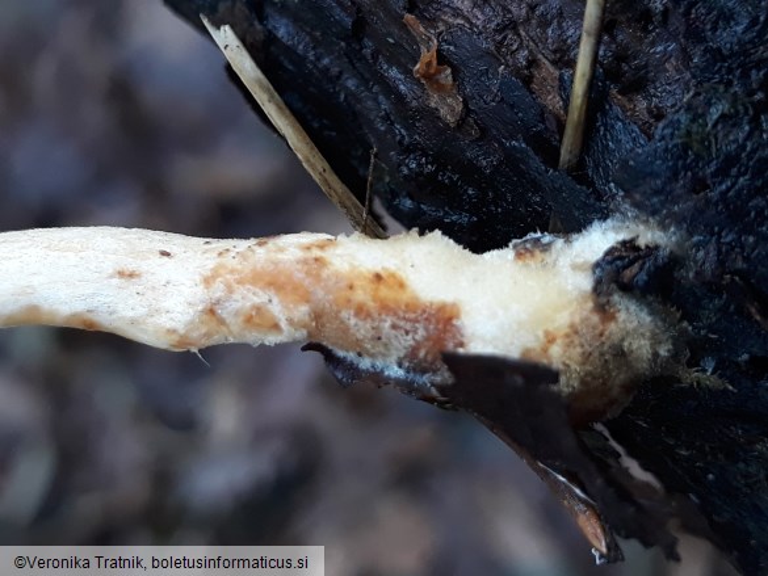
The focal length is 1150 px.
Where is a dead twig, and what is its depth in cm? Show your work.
Pixel: (290, 129)
Opposite edges: (204, 16), (374, 236)
Apparent size = sqrt((374 - 204)**2 + (236 - 16)**2) = 278 px
True size ~ 2.3 cm
Depth = focal length * true size / apparent size = 1150 * 2.3 / 278 = 9.5 cm
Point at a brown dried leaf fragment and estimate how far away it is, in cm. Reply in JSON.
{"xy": [435, 75], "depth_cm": 8.2}
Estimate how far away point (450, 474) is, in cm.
10.8
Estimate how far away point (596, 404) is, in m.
0.07
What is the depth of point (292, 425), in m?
0.11
